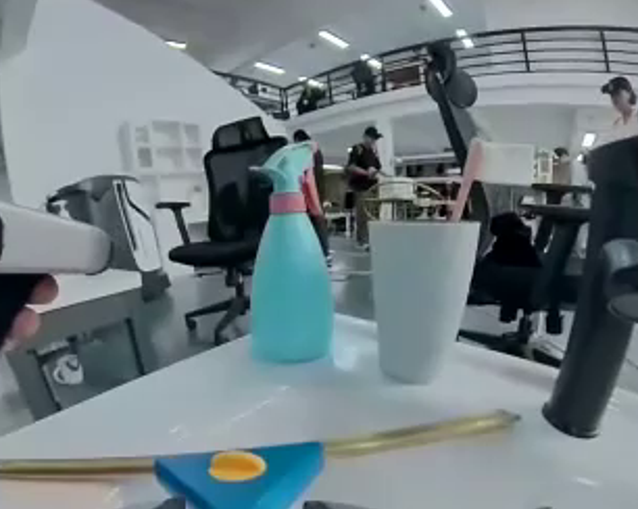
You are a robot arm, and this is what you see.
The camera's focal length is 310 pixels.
(1) Of the two, point 194,253 and the pink collar at 288,203, which one is farther back?
[A] the pink collar at 288,203 [B] point 194,253
Solution: B
(2) Find the depth of point 78,76.
[A] 9.3 ft [B] 18.8 ft
Solution: A
(3) Checking: how far is point 167,80 from my camera right now?
[A] 25.2 ft [B] 12.4 ft
Solution: B
